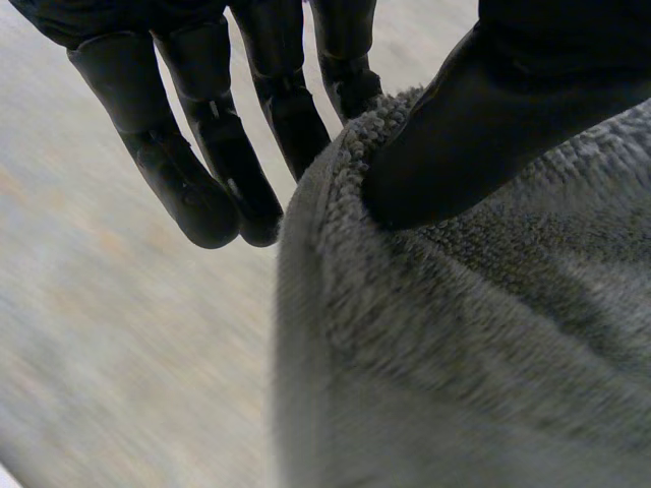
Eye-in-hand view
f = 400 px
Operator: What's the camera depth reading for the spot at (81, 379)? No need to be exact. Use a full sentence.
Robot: The camera is separated from the spot at (81, 379) by 52 centimetres.
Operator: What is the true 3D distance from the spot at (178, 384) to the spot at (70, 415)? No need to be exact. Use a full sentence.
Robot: A straight line from the spot at (178, 384) to the spot at (70, 415) would be 14 centimetres long.
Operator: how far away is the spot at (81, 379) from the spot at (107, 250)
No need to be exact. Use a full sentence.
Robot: Between the spot at (107, 250) and the spot at (81, 379), the distance is 17 centimetres.
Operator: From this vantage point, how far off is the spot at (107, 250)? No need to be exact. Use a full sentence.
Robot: The z-distance from the camera to the spot at (107, 250) is 53 centimetres.
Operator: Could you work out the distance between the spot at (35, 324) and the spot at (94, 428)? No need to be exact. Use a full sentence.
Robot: The vector from the spot at (35, 324) to the spot at (94, 428) has a length of 15 centimetres.
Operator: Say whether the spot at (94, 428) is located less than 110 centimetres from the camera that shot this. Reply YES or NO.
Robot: YES
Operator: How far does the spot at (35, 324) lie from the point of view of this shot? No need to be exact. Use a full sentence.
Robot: Relative to the camera, the spot at (35, 324) sits at a depth of 51 centimetres.
